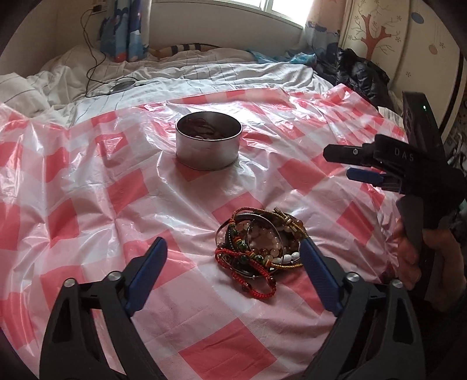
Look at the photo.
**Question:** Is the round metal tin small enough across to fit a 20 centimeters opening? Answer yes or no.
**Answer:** Yes.

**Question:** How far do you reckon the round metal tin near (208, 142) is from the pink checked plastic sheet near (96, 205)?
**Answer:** About 16.5 centimeters.

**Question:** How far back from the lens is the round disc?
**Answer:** About 47.3 centimeters.

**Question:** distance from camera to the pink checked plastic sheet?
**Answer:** About 17.8 centimeters.

